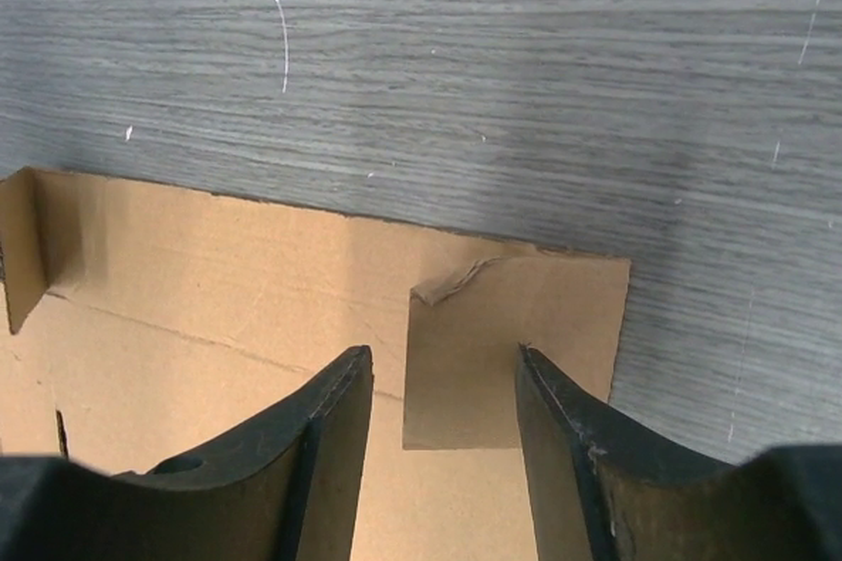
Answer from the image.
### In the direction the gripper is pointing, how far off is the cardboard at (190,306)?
approximately 2 in

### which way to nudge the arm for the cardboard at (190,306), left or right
left

